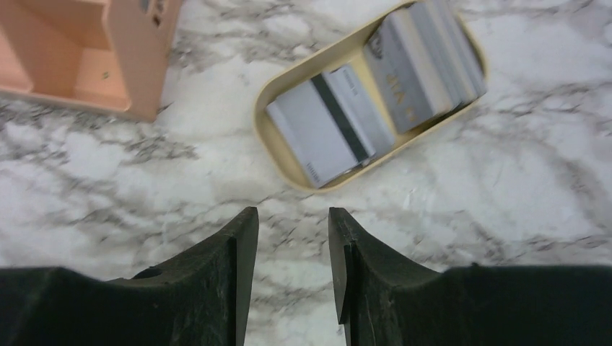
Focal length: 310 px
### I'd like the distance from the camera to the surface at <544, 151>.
roughly 284mm

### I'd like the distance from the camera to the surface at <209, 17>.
roughly 294mm

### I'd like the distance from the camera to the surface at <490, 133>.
roughly 285mm

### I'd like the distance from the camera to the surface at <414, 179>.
roughly 284mm

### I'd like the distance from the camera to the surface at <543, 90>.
roughly 288mm

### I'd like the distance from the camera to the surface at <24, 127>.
roughly 289mm

